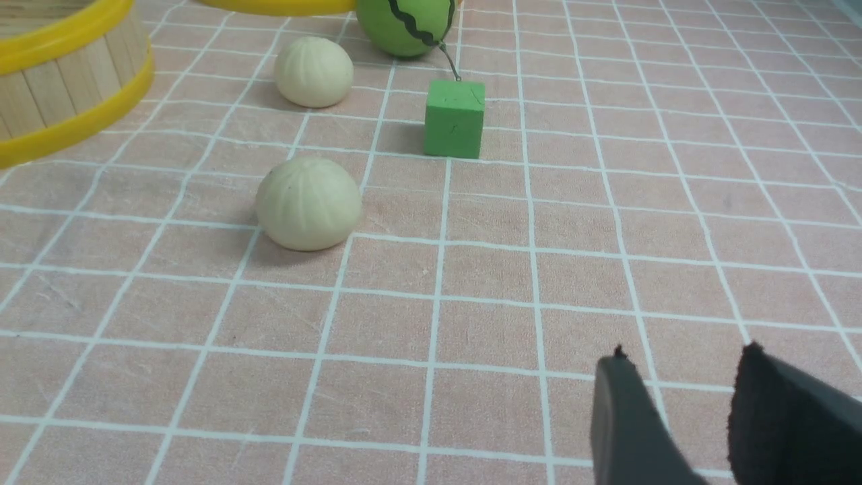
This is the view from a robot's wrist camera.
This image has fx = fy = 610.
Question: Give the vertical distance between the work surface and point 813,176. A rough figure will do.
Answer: 0 centimetres

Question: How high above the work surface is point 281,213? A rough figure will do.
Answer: 3 centimetres

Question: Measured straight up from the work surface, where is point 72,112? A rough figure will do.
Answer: 2 centimetres

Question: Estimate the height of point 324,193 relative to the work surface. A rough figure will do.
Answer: 3 centimetres

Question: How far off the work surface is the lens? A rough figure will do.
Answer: 22 centimetres

